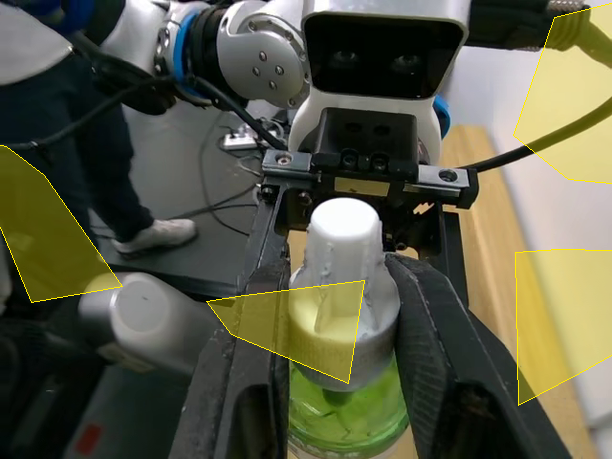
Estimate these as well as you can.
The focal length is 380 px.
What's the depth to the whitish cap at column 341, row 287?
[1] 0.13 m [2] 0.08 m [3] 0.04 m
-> [2]
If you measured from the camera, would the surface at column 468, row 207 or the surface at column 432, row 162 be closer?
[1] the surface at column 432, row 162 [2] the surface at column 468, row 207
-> [2]
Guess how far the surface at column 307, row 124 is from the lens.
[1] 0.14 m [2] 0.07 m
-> [1]
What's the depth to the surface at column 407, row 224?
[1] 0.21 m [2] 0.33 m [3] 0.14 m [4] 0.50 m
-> [3]
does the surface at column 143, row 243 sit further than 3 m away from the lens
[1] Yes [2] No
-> [2]
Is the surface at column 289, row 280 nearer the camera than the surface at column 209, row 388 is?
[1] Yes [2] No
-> [2]
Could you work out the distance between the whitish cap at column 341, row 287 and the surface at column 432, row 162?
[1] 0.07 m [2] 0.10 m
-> [2]
